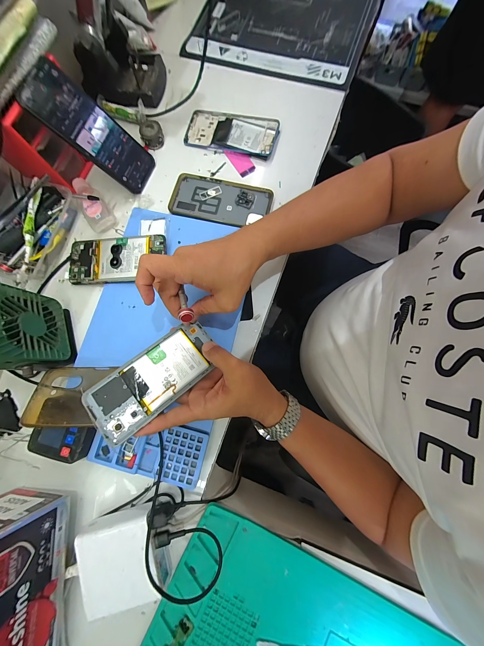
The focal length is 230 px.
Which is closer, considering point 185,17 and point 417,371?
point 417,371

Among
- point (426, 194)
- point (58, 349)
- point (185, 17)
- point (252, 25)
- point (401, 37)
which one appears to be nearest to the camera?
point (426, 194)

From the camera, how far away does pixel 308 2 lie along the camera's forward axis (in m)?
0.48

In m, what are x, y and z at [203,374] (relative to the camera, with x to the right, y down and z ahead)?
(-0.049, 0.065, 0.293)

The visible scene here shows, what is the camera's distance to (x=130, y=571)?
25.7 cm

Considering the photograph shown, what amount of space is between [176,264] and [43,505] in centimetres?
32.4

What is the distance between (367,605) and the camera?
0.910ft

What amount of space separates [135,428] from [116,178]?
0.39 meters

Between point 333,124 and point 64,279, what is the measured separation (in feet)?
1.76

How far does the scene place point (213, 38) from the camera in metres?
0.47

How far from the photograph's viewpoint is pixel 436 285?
0.696 ft

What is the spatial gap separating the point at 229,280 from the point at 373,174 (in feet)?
0.77

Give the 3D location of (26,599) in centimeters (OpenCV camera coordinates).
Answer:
(-22.5, 28.9, 24.1)

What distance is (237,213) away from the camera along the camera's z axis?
15.12 inches

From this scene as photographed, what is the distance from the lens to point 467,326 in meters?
0.17

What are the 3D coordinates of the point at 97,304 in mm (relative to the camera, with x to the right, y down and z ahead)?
(-230, -29, 366)

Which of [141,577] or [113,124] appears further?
[113,124]

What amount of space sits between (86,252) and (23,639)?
45.8cm

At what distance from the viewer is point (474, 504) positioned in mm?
147

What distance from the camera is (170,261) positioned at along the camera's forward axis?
0.23 metres

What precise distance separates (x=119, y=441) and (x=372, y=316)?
0.34 meters

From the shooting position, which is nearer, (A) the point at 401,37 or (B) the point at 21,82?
(B) the point at 21,82

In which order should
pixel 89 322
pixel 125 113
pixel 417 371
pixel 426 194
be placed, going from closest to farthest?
pixel 417 371 → pixel 426 194 → pixel 89 322 → pixel 125 113
